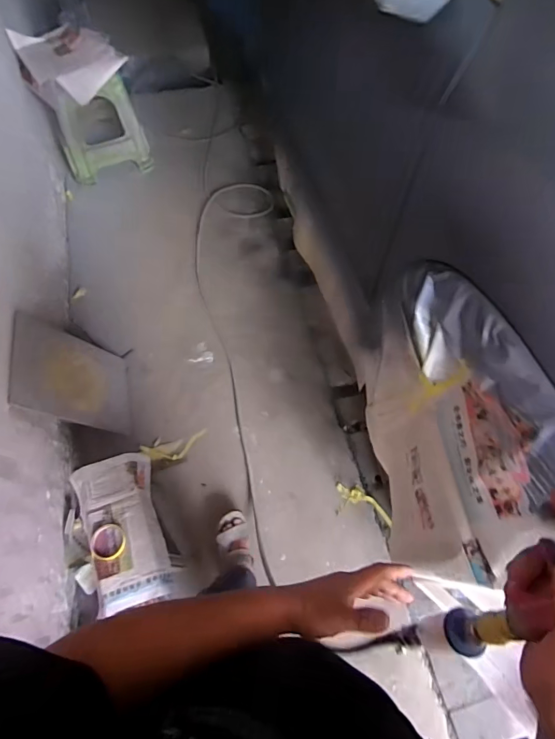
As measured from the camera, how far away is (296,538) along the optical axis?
52.08 inches

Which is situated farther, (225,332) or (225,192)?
(225,192)

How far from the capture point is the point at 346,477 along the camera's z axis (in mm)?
1418

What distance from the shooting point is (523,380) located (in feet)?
2.00

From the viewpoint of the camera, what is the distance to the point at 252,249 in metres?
1.88

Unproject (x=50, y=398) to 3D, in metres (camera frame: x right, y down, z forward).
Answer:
(-0.713, 0.091, 1.291)

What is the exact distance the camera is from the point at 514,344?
630mm

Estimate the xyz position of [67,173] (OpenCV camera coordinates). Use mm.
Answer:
(-1064, -995, 2082)

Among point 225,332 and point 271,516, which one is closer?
point 271,516

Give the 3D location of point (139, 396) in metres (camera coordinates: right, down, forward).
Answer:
(-0.493, 0.098, 1.470)

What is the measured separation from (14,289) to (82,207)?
88.2 centimetres

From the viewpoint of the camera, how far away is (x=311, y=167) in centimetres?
146.3

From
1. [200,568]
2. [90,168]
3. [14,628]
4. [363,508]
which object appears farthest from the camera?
[90,168]

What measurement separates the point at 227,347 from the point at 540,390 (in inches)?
46.96

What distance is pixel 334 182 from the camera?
51.23 inches

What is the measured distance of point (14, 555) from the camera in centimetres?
96.4

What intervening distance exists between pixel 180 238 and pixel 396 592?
1.95 meters

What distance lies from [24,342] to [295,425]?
2.938ft

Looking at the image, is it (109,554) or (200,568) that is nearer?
(109,554)

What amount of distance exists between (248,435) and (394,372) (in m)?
0.63

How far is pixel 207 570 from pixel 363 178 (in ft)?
4.05

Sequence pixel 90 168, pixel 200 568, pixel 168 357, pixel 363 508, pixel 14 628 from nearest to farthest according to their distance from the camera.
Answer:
1. pixel 14 628
2. pixel 200 568
3. pixel 363 508
4. pixel 168 357
5. pixel 90 168

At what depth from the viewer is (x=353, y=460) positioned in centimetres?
146.4
